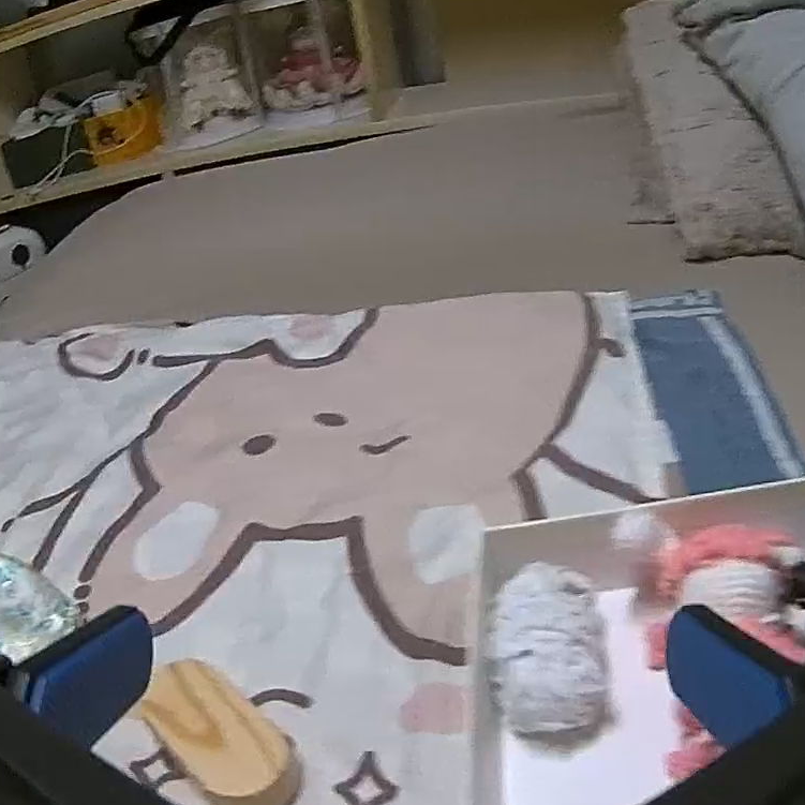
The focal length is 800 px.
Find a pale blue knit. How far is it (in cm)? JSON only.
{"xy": [550, 664], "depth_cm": 30.7}
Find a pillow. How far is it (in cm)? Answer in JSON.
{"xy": [705, 176], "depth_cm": 70.3}
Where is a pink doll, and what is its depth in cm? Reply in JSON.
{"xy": [716, 583], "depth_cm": 31.1}
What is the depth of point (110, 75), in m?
1.285
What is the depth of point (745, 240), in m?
0.691
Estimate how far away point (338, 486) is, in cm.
48.2
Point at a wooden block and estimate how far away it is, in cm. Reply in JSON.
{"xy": [223, 728], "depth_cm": 32.8}
